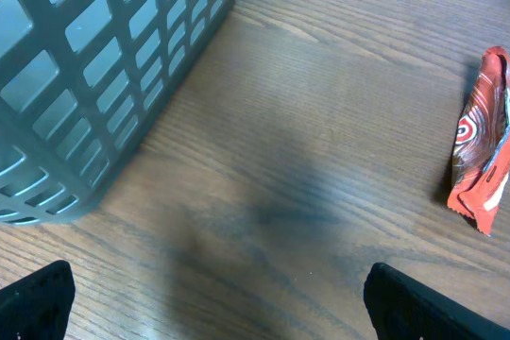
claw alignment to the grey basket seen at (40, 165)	Left by 8.0 cm and up by 1.3 cm
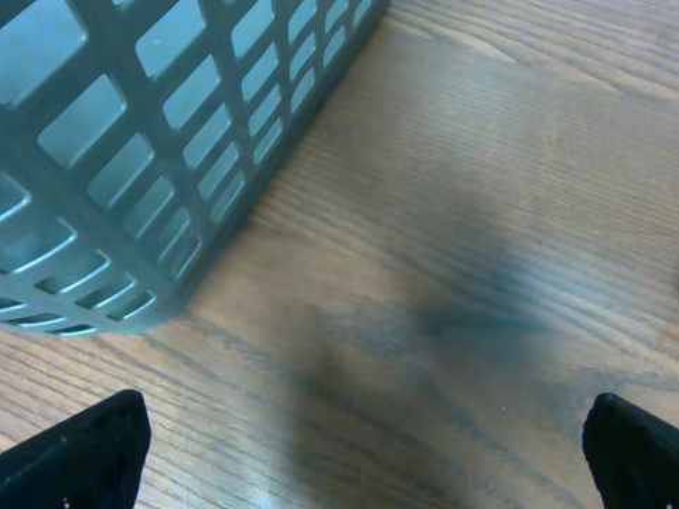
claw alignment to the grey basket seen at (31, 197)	Left by 7.7 cm and up by 3.7 cm
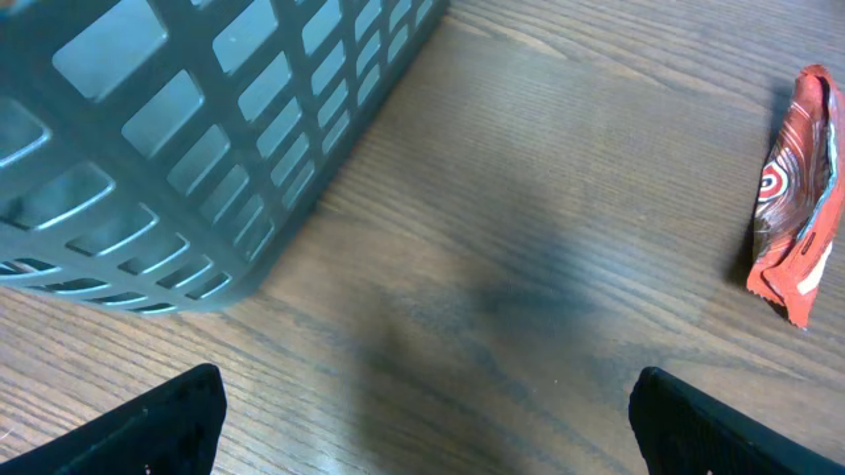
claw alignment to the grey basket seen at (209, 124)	Left by 6.4 cm and up by 4.7 cm
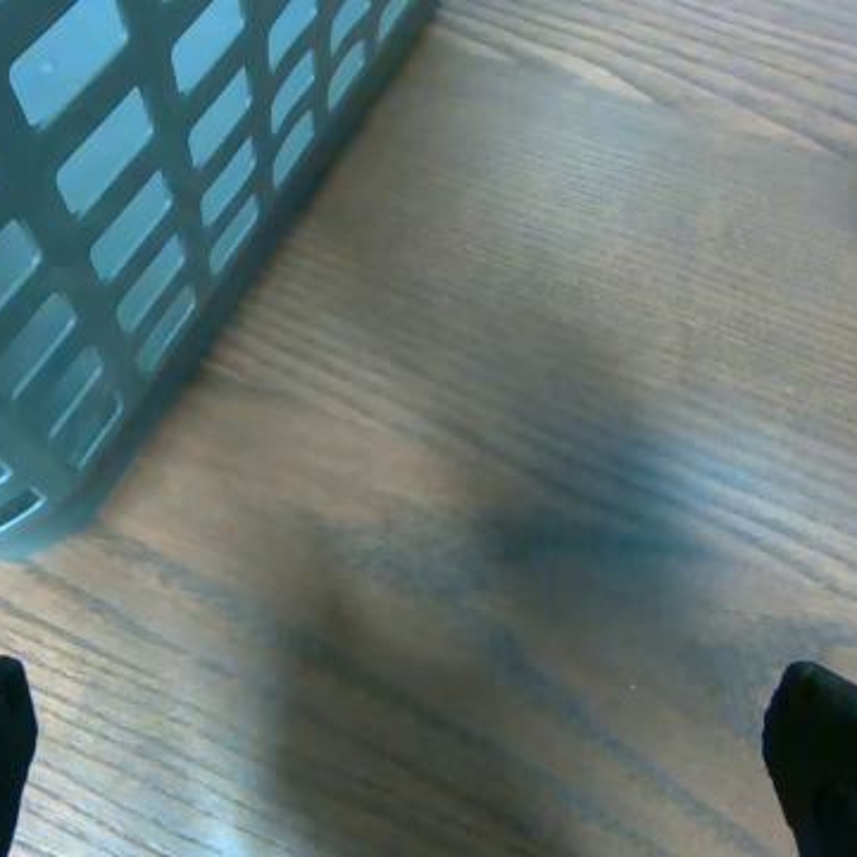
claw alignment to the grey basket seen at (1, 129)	Left by 5.9 cm and up by 6.2 cm
